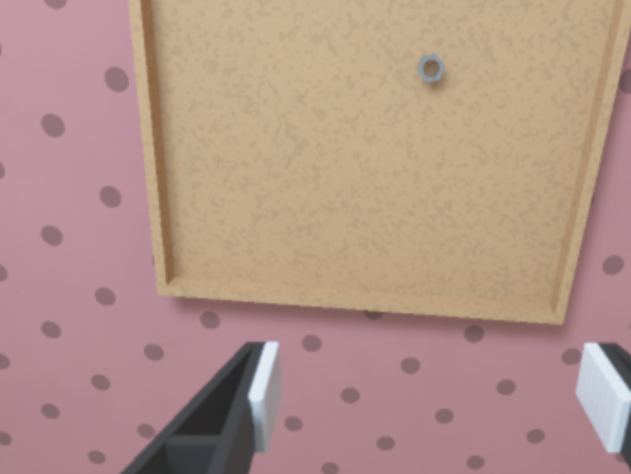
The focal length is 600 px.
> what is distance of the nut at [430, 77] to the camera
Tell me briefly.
The nut at [430, 77] lies at roughly 0.240 metres from the camera.
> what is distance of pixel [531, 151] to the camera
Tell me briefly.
Pixel [531, 151] lies at roughly 0.249 metres from the camera.
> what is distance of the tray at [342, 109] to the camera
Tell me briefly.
The tray at [342, 109] lies at roughly 0.254 metres from the camera.
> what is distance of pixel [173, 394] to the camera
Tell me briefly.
Pixel [173, 394] lies at roughly 0.317 metres from the camera.
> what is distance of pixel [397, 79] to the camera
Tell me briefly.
Pixel [397, 79] lies at roughly 0.247 metres from the camera.
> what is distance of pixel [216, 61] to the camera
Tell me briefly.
Pixel [216, 61] lies at roughly 0.255 metres from the camera.
